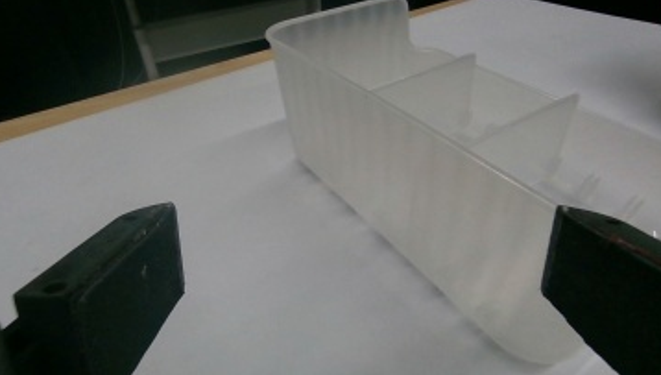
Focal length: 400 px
Operator: How far back from the lens is point column 69, row 19?
[1] 0.698 metres
[2] 1.427 metres
Robot: 2
Operator: How far back from the lens is point column 621, row 266?
[1] 0.076 metres
[2] 0.050 metres
[3] 0.033 metres
Robot: 1
Operator: How far back from the lens is point column 508, row 218?
[1] 0.212 metres
[2] 0.139 metres
Robot: 2
Operator: How far back from the lens is point column 473, row 266?
[1] 0.698 metres
[2] 0.169 metres
[3] 0.343 metres
[4] 0.083 metres
Robot: 2
Operator: How far back from the lens is point column 185, row 237?
[1] 0.137 metres
[2] 0.439 metres
[3] 0.785 metres
[4] 0.246 metres
Robot: 4
Operator: How far back from the lens is point column 536, row 194?
[1] 0.213 metres
[2] 0.124 metres
[3] 0.369 metres
[4] 0.072 metres
Robot: 2
Operator: distance from camera to point column 373, row 346?
[1] 0.186 metres
[2] 0.383 metres
Robot: 1
